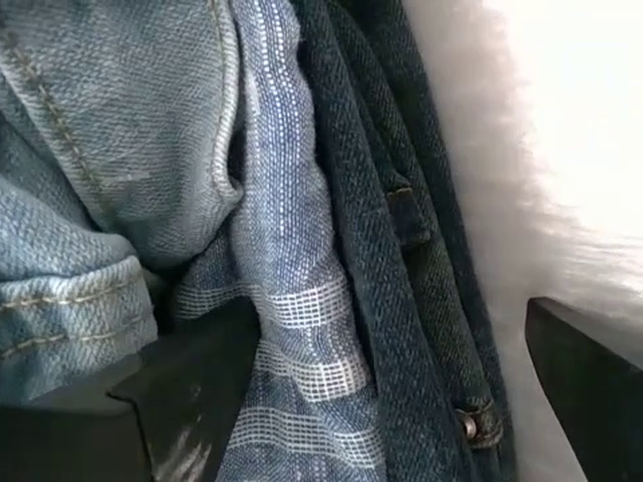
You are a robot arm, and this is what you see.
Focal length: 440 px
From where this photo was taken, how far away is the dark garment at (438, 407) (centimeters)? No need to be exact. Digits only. 10
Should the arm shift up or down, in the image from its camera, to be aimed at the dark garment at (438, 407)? down
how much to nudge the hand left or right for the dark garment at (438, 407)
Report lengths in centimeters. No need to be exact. 1 right
